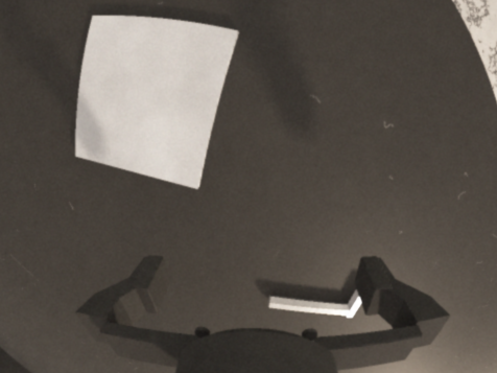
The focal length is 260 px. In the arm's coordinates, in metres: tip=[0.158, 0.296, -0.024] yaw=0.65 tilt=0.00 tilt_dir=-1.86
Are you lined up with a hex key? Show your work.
Hex key: pixel (315, 305)
Where the gripper would land: (262, 235)
Offset right in the picture: about 0.037 m
Offset up in the picture: about -0.058 m
Picture right, in the arm's axes = (cos(yaw), sin(yaw)) = (cos(0.65), sin(0.65)) = (0.796, 0.605)
Picture up, in the arm's axes = (-sin(yaw), cos(yaw)) = (-0.605, 0.796)
Move = offset right * picture right + offset up * picture up = 0.037 * (0.796, 0.605) + (-0.058) * (-0.605, 0.796) = (0.065, -0.024) m
Target = tip + move = (0.158, 0.296) + (0.065, -0.024) = (0.223, 0.272) m
Distance to move = sqrt(0.065^2 + (-0.024)^2) = 0.069 m
Lined up (within 0.02 m)? 0.069 >= 0.02, so no
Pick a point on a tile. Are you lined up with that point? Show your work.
Tile: pixel (151, 94)
Where the gripper would land: (262, 235)
Offset right in the picture: about -0.055 m
Offset up in the picture: about 0.086 m
Picture right, in the arm's axes = (cos(yaw), sin(yaw)) = (cos(0.65), sin(0.65)) = (0.796, 0.605)
Picture up, in the arm's axes = (-sin(yaw), cos(yaw)) = (-0.605, 0.796)
Move = offset right * picture right + offset up * picture up = -0.055 * (0.796, 0.605) + 0.086 * (-0.605, 0.796) = (-0.096, 0.035) m
Target = tip + move = (0.158, 0.296) + (-0.096, 0.035) = (0.062, 0.331) m
Distance to move = sqrt((-0.096)^2 + 0.035^2) = 0.102 m
Lined up (within 0.02 m)? 0.102 >= 0.02, so no
